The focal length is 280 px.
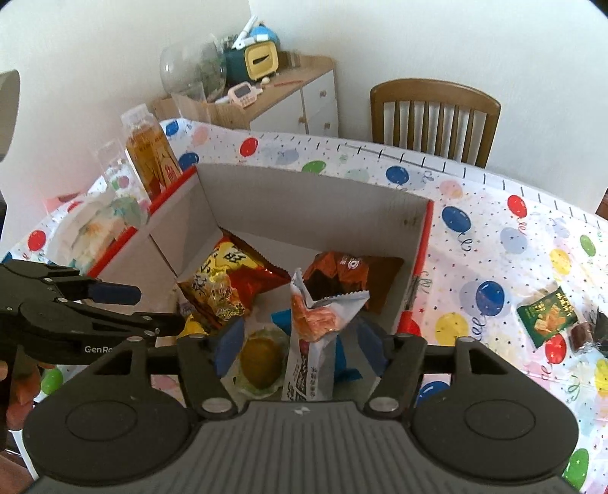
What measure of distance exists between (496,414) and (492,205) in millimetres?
419

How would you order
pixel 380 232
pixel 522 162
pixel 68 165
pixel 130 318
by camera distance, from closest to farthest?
pixel 130 318 < pixel 380 232 < pixel 68 165 < pixel 522 162

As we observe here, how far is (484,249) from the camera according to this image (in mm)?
312

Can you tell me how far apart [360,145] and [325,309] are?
39.9 cm

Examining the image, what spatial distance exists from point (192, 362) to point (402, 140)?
1.00 metres

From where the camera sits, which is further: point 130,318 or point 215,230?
point 215,230

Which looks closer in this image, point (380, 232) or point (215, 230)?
point (380, 232)

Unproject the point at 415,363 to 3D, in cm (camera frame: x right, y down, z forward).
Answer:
(3.3, 3.2, 7.3)

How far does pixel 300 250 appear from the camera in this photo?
346mm

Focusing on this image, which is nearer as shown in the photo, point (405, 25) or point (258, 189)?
point (258, 189)

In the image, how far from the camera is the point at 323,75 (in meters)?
0.89

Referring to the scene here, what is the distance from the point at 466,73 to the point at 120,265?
3.661ft

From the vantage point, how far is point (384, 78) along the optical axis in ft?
2.96

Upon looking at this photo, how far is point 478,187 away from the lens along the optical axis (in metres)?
0.39

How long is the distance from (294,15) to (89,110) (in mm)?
833

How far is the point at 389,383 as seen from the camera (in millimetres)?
64

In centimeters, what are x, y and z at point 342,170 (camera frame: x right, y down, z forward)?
(6.8, -13.8, 45.5)

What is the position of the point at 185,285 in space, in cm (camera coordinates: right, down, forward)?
(-11.8, 3.2, 27.3)

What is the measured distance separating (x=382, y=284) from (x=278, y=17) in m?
1.17

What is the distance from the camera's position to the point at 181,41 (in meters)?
0.60

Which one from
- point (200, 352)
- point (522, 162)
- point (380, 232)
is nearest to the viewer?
point (200, 352)

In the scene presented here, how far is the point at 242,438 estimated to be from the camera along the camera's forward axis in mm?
45

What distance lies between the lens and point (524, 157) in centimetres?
81.5
